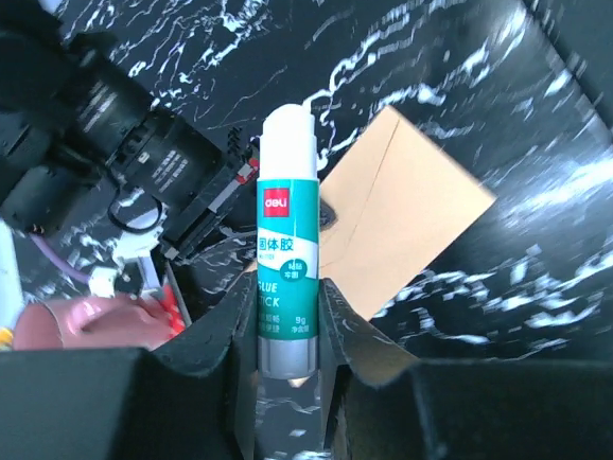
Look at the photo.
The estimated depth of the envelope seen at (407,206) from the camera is 31.2 centimeters.
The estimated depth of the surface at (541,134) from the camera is 27.1 centimeters.
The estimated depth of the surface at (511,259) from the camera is 27.5 centimeters.
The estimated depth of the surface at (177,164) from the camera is 27.5 centimeters.
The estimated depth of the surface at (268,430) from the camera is 36.3 centimeters.
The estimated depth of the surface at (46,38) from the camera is 20.0 centimeters.
